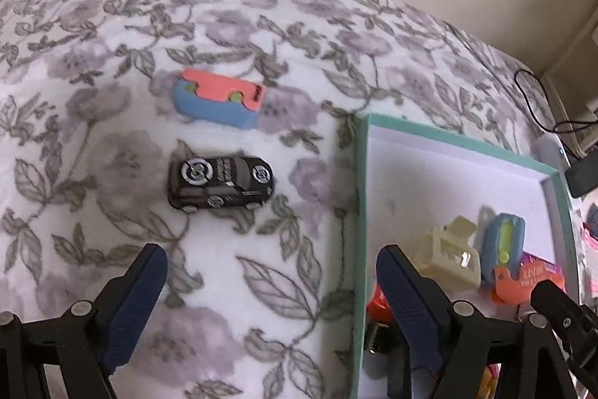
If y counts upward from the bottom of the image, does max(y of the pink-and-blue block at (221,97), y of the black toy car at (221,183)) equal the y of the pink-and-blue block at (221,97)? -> yes
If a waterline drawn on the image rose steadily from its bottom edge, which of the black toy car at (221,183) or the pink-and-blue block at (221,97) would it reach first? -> the black toy car
